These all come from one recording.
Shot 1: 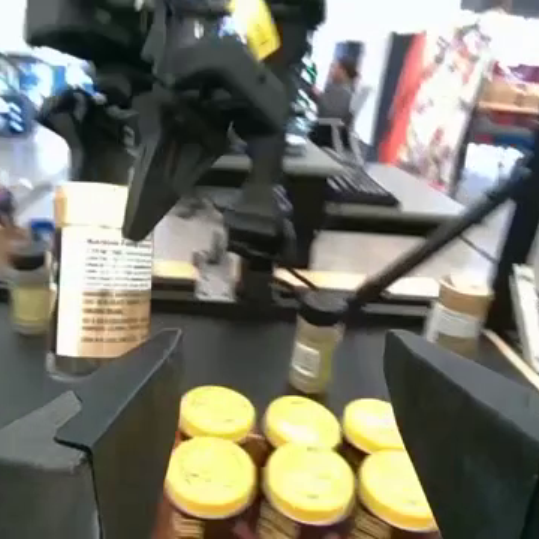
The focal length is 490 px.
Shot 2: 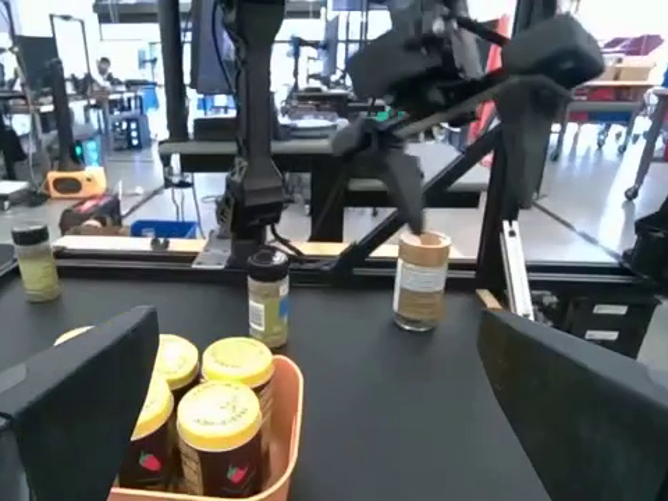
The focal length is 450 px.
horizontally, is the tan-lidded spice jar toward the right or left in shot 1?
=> right
